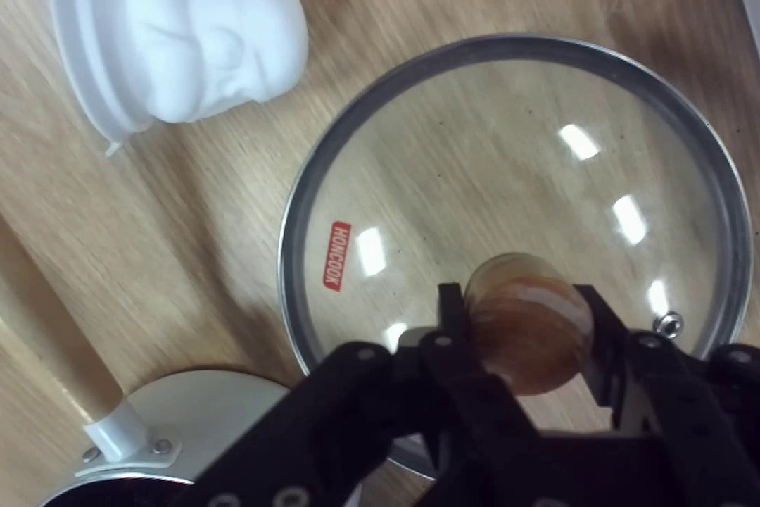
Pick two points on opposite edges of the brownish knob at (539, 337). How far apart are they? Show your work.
Physical size ≈ 4.1 cm
Edges: (474, 272), (576, 374)
Size in the image = √((576 - 474)² + (374 - 272)²) = 144 px
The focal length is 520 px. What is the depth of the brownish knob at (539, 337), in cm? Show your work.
Distance = focal length × physical size / size in the image = 520 × 4.1 / 144 = 14.8 cm
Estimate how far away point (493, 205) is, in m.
0.239
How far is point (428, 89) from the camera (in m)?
0.216
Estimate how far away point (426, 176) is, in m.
0.231
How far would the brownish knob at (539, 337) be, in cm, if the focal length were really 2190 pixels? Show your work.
Distance = focal length × physical size / size in the image = 2190 × 4.1 / 144 = 62.4 cm
